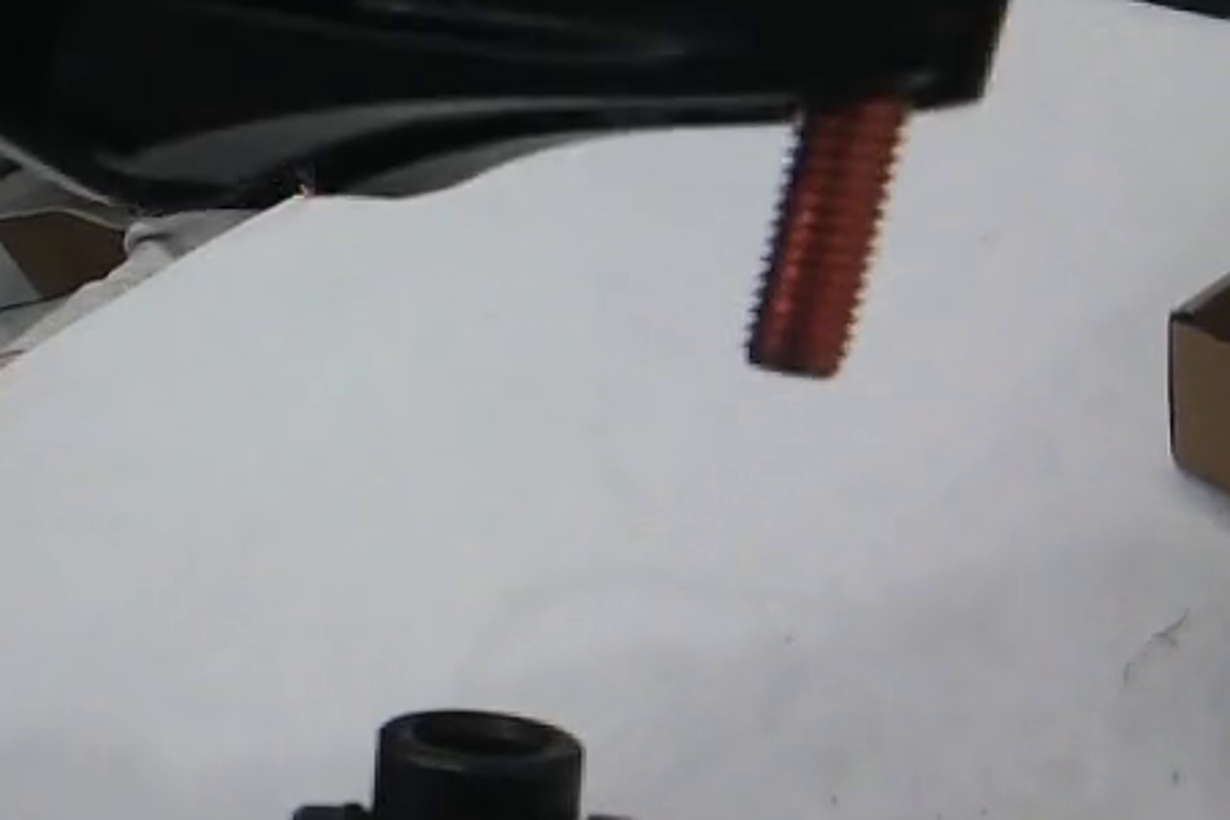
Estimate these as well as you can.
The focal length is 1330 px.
From the look of it, the copper-coloured bolt @ (845, 150) is 110 mm from the camera.
The overall length of the copper-coloured bolt @ (845, 150) works out to 23 mm.
